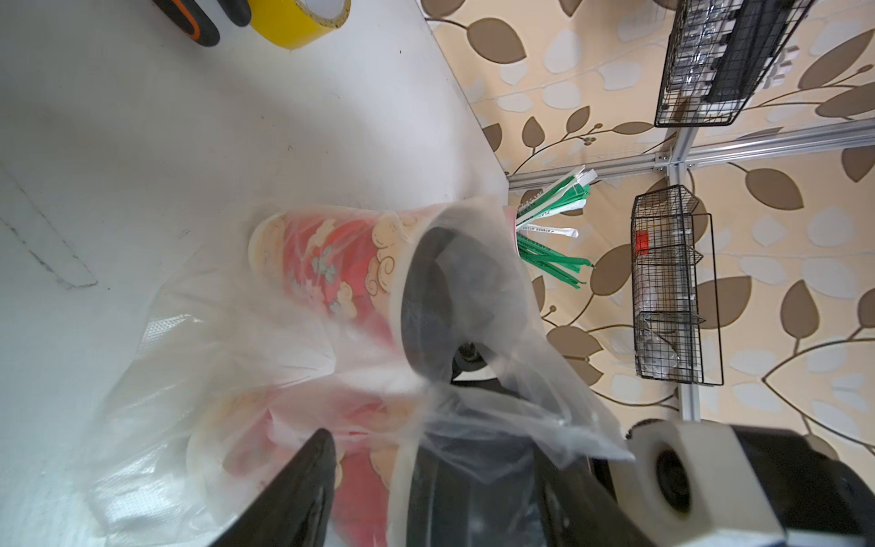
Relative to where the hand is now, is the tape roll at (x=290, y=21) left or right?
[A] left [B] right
[A]
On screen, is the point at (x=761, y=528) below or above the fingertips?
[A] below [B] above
[A]
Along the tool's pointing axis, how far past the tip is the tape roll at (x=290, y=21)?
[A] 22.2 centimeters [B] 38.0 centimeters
[A]
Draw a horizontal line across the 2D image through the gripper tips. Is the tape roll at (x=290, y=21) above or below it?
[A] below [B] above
[B]
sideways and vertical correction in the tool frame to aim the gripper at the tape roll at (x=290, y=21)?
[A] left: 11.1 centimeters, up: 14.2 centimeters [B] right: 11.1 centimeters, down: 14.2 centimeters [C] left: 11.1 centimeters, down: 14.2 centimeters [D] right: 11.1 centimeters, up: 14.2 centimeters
[A]
